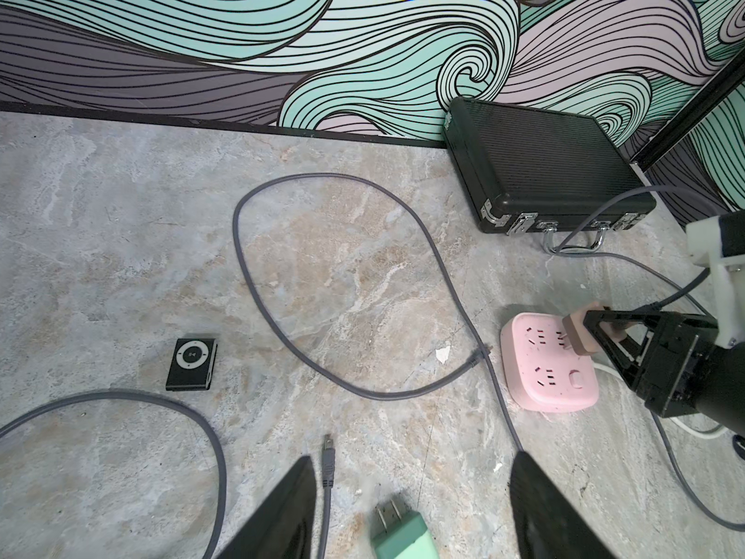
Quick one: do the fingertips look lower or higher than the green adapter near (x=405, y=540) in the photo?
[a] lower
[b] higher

b

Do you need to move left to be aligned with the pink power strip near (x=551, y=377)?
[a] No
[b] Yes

a

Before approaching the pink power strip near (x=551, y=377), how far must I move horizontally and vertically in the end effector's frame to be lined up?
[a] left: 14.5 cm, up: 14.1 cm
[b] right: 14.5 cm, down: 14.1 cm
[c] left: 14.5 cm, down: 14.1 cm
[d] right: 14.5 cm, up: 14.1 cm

b

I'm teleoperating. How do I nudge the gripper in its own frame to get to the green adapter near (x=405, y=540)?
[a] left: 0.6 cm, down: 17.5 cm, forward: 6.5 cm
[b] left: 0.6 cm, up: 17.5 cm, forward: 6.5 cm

a

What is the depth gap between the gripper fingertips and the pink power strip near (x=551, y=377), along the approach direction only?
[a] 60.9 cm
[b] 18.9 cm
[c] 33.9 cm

b

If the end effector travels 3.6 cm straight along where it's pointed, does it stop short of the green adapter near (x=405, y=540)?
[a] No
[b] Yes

b

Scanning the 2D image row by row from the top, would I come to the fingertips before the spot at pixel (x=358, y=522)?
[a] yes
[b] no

a

